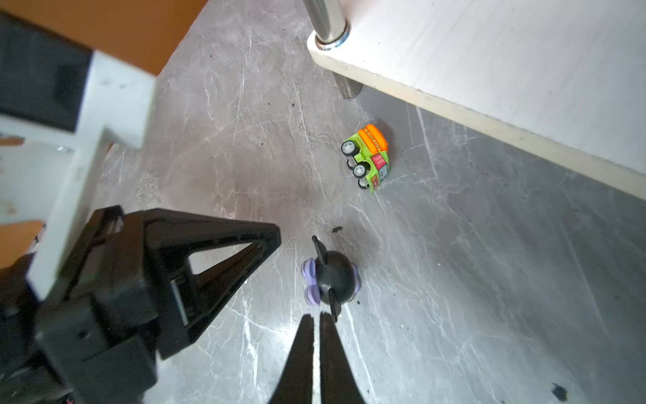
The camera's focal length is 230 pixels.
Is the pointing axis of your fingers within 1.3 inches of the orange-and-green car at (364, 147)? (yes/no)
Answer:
No.
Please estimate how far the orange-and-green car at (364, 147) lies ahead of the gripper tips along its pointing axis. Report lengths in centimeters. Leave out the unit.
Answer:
13.1
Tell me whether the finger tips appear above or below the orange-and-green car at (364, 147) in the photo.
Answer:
Below.
